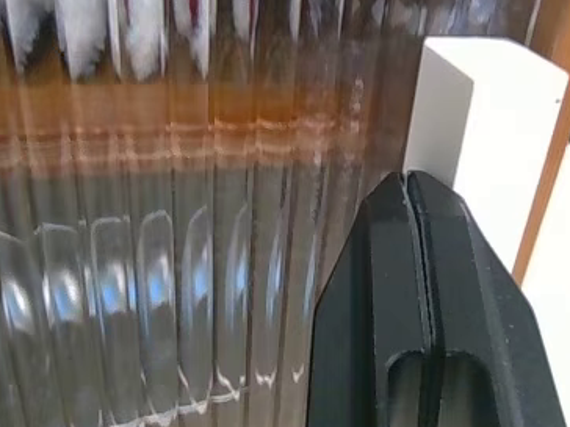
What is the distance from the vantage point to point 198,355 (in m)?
0.159

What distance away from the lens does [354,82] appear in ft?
0.405

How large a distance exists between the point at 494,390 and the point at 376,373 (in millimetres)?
13

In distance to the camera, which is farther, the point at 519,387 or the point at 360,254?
the point at 360,254

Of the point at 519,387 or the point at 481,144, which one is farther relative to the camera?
the point at 481,144

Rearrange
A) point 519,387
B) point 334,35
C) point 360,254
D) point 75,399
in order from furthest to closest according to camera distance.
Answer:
1. point 75,399
2. point 334,35
3. point 360,254
4. point 519,387

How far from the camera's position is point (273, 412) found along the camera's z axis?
0.564 ft

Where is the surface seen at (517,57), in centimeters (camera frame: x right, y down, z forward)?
(3.8, -2.6, 9.6)

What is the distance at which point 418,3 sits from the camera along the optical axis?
0.376 feet

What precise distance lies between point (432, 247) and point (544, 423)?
0.025 metres

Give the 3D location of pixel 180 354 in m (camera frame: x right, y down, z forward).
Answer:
(-0.025, 0.034, 0.157)

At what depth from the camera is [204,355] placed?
0.160 metres

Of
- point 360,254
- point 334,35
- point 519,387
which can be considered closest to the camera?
point 519,387

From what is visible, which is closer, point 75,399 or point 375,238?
point 375,238

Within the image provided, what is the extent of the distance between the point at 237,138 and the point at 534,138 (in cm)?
5.8

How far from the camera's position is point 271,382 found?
16.9cm

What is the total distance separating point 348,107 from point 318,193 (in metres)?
0.021

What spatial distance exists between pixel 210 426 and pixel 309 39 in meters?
0.116

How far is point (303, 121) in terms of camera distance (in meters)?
0.127

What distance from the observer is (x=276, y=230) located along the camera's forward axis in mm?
143

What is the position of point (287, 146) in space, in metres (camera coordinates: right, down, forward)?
(0.001, -0.014, 0.130)

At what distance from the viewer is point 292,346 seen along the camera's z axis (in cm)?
16.2

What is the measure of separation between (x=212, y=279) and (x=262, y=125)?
4.1 centimetres
